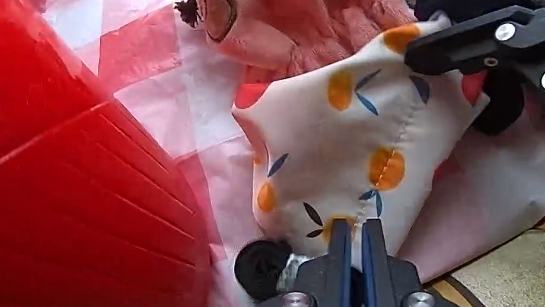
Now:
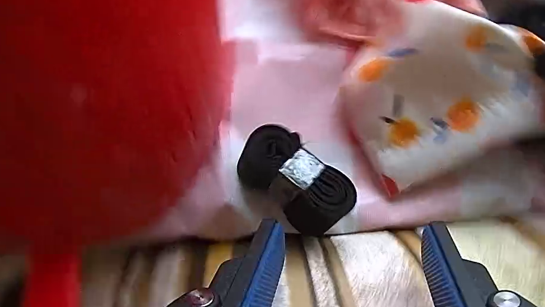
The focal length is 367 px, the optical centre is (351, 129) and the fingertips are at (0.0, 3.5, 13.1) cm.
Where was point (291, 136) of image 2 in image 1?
[276, 245]
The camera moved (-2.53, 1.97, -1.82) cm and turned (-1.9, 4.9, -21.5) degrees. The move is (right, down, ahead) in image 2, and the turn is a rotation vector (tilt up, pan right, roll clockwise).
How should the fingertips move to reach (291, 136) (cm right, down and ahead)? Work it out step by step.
Match in image 1: (276, 245)
Lens distortion: small
With the camera's turn undone = (276, 245) rotated by (1.9, -4.9, 21.5) degrees = (208, 193)
Disparity in x = 208 - 291 = -83 px
Pixels from centre = 208 - 351 = -143 px
Depth = (focal length × move right - pixels from centre × move ahead) / disparity = (367 × (-2.53) - (-143) × (-1.82)) / (-83) = (-928.51 - 260.26) / (-83) = -1188.77 / (-83) = 14.3 cm
Right of the camera = (x - centre x) × depth / focal length = (291 - 351) × 14.3 / 367 = -2.3 cm
Down from the camera = (y - centre y) × depth / focal length = (136 - 129) × 14.3 / 367 = 0.3 cm
From the fingertips = (right, down, depth) - fingertips = (-2.3, 0.3, 14.3) - (0.0, 3.5, 13.1) = (-2.3, -3.2, 1.2) cm
Would closing now pinch that exact spot? no
